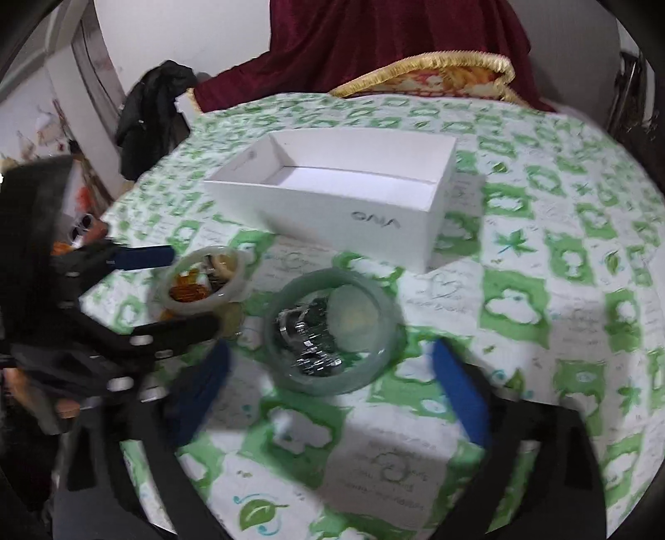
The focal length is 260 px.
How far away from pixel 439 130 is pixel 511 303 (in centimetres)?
23.0

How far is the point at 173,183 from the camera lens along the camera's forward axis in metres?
0.337

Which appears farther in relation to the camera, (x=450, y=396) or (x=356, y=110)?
(x=356, y=110)

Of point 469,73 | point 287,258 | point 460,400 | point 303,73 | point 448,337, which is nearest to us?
point 460,400

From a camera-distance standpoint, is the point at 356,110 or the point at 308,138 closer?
the point at 308,138

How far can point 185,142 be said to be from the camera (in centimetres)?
51.7

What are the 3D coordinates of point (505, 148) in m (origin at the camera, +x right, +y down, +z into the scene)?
(0.186, -0.131, 0.200)

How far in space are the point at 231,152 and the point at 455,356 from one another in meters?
0.387

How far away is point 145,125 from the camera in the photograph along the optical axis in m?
0.694

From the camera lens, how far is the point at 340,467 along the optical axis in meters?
0.086

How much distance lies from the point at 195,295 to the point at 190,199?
0.182 metres

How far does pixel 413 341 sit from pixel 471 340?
0.097ft

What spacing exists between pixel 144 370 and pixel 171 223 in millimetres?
213

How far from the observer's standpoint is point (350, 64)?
1.154ft

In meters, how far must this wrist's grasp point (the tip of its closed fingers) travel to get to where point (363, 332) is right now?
0.018

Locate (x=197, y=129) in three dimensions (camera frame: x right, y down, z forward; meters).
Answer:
(-0.352, -0.377, 0.535)

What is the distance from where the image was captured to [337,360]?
119 millimetres

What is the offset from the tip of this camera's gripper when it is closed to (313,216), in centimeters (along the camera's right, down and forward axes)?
(-1.2, -7.0, 2.4)

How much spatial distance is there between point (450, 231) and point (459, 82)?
1.217 ft

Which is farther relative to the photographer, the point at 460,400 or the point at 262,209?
the point at 262,209

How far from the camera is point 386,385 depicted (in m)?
0.107

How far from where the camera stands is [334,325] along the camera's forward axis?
128 mm

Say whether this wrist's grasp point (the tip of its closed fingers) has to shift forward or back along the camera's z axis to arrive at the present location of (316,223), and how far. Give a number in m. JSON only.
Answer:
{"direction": "forward", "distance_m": 0.027}

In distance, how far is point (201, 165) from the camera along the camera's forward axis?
0.343 metres

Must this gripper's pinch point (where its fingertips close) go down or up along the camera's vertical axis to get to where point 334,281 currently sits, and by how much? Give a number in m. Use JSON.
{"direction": "up", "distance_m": 0.031}

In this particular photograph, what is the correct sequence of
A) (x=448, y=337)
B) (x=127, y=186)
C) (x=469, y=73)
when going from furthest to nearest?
(x=127, y=186)
(x=469, y=73)
(x=448, y=337)

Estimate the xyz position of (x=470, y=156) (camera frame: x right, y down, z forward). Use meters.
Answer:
(0.134, -0.111, 0.200)
